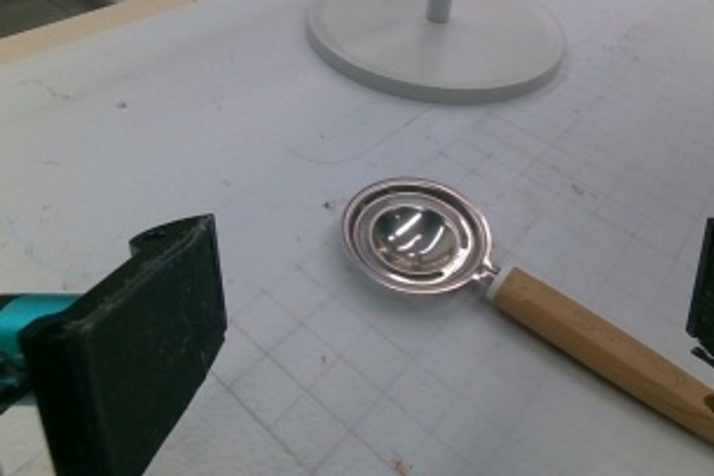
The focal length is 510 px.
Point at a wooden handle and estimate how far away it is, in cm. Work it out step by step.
Pixel: (534, 303)
Endpoints: (625, 388), (649, 351)
Size in the image = √((649 - 625)² + (388 - 351)²) = 44 px
Actual size ≈ 1.8 cm
Distance = focal length × actual size / size in the image = 510 × 1.8 / 44 = 20.9 cm
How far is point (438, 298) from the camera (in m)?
0.238
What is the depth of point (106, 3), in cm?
154.5
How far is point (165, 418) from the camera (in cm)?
7.1
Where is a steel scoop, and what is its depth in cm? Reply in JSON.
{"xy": [417, 235], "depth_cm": 24.8}
